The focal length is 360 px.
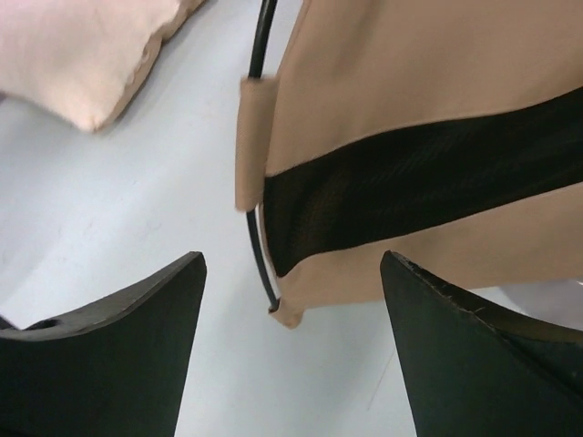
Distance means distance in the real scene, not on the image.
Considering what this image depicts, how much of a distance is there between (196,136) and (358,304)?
282mm

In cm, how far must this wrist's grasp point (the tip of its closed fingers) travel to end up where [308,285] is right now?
13.1

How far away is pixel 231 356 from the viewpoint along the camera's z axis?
0.309 meters

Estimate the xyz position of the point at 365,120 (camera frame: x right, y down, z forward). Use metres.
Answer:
(0.040, -0.057, 0.202)

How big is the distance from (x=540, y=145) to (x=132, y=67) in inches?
17.57

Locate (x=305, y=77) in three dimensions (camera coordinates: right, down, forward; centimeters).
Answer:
(0.5, -7.0, 17.3)

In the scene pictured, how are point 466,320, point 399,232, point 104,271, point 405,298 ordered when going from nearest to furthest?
point 466,320
point 405,298
point 399,232
point 104,271

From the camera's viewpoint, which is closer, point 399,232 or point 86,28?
point 399,232

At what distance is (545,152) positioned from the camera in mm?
209

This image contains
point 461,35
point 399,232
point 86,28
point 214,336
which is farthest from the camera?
point 86,28

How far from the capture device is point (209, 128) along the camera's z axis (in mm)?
439

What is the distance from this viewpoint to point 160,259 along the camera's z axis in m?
0.369

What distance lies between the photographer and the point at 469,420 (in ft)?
0.263

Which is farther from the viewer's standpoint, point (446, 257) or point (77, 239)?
point (77, 239)

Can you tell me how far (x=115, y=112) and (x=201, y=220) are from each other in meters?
0.193

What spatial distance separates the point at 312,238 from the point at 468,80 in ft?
0.437

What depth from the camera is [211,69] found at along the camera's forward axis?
491 mm

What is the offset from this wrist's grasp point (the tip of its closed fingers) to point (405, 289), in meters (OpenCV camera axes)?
(0.038, 0.006, -0.031)

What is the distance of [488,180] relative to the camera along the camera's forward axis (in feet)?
0.719

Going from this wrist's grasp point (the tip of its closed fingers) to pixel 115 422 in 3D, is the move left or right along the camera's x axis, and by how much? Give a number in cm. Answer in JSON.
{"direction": "left", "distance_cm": 3.9}

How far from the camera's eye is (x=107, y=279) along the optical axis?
1.221ft

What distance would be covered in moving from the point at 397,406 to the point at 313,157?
0.651 feet

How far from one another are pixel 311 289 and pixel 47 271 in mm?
310

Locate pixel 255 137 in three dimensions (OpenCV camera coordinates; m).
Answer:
(-0.020, -0.041, 0.178)

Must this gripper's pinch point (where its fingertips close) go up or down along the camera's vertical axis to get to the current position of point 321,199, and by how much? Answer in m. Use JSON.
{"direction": "up", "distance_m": 0.030}

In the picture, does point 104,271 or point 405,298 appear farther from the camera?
point 104,271

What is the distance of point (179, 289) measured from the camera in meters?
0.119
